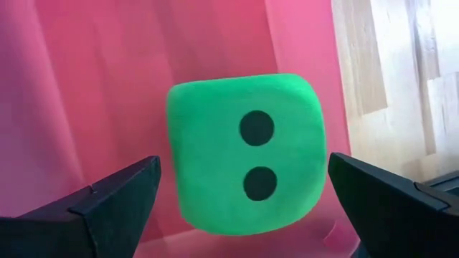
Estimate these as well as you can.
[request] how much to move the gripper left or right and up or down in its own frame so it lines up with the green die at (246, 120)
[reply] 0.2 centimetres left, 2.1 centimetres up
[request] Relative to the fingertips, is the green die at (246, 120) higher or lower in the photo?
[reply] higher
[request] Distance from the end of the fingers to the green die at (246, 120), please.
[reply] approx 2.2 centimetres
